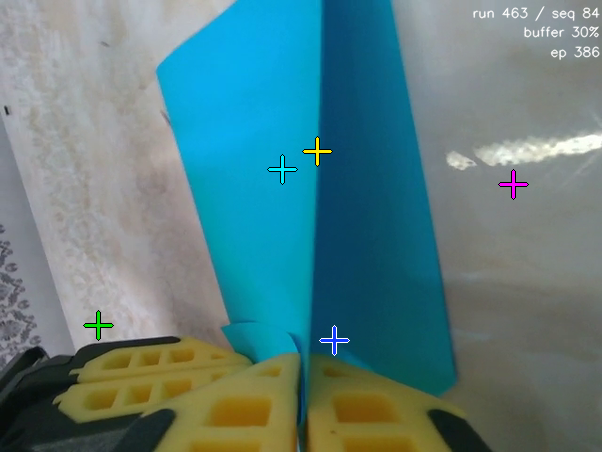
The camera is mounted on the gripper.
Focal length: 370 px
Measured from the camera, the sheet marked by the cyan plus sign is 102 mm away.
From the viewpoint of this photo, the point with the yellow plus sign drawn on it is 91 mm away.
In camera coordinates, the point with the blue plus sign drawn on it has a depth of 101 mm.
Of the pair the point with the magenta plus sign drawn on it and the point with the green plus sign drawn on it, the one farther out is the point with the green plus sign drawn on it.
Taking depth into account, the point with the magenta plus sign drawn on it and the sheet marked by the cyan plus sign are 58 mm apart.
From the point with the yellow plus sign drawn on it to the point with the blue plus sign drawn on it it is 51 mm.
